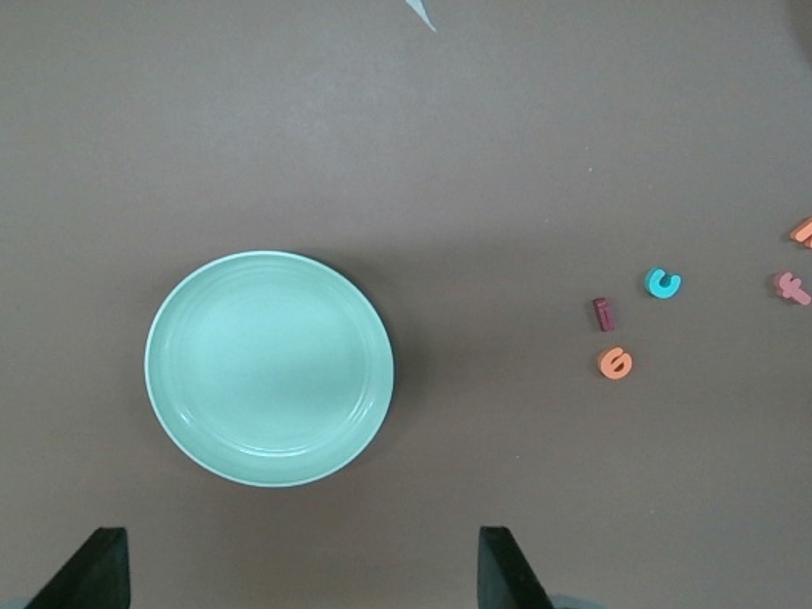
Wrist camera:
TCP lateral offset to the mint-green plate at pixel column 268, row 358 (m): 0.051 to the left
end effector to the mint-green plate axial (m): 0.325
